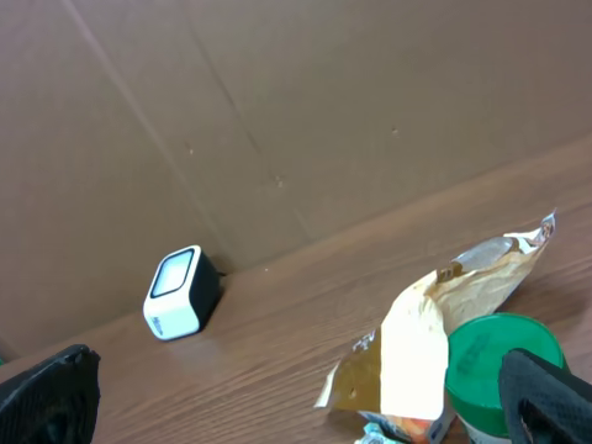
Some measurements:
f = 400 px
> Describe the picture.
A small white and black device with a screen, a crumpled wrapper and a green-topped container sit on a wood-grain surface in front of a plain brown panel, with dark gripper fingers at the lower corners.
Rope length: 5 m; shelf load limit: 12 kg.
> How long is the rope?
The rope is 5 m long.
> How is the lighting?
Fairly dim but clear
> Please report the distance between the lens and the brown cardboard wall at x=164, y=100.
61.1 centimeters
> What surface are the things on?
They are on a brown wood-grain surface.
